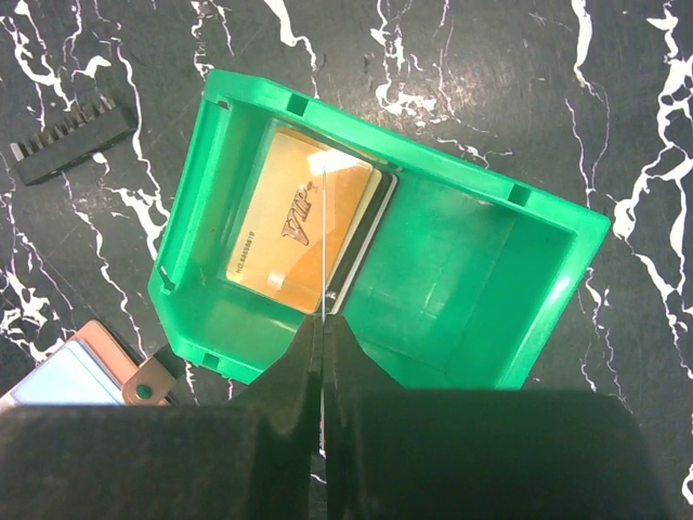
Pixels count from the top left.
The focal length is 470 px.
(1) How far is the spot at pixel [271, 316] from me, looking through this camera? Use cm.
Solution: approximately 25.3 centimetres
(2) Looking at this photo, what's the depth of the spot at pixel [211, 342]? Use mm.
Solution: approximately 208 millimetres
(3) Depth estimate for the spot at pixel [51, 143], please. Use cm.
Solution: approximately 25.8 centimetres
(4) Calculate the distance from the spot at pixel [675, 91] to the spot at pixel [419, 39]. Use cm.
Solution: approximately 12.9 centimetres
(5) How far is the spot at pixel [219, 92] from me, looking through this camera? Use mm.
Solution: approximately 200 millimetres
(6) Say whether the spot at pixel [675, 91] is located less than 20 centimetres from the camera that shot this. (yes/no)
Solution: no
